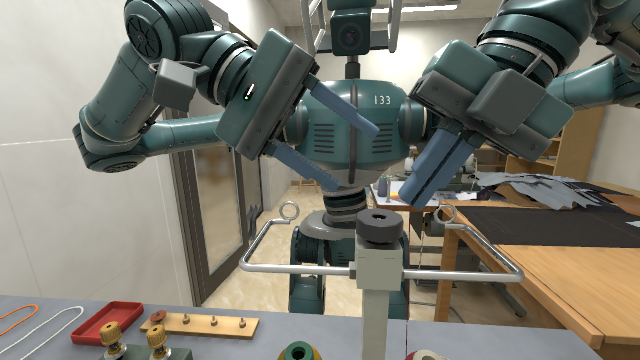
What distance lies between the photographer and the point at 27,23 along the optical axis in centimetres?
77.0

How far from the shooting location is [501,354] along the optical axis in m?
0.479

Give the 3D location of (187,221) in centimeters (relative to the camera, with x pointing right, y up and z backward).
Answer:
(-82.7, -25.9, -155.3)

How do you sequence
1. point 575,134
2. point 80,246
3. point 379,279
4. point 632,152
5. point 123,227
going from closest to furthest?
point 379,279 < point 80,246 < point 123,227 < point 632,152 < point 575,134

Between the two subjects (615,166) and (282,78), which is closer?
(282,78)

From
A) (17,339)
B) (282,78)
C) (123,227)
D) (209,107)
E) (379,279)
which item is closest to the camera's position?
(379,279)

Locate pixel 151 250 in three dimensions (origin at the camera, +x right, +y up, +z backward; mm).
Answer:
(-868, -363, -1282)

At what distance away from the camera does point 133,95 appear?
0.282 meters

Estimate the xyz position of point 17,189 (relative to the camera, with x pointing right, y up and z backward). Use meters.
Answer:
(-0.913, -0.029, -0.751)

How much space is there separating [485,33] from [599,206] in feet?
5.409

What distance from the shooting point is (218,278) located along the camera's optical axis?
189.9 cm

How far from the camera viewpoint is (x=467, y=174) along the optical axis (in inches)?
69.15

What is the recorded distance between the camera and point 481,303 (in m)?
1.724

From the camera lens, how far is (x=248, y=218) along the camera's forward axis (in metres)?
2.603

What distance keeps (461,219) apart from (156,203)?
1.526m

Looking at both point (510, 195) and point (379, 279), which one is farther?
point (510, 195)

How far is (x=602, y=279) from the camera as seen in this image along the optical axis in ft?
2.371

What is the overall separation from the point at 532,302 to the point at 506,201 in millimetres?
786

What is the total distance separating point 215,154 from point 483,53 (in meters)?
1.852

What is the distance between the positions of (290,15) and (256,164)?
2.282 meters

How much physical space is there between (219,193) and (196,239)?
38.1 cm

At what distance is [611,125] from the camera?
2.510 meters

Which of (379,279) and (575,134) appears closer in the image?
(379,279)
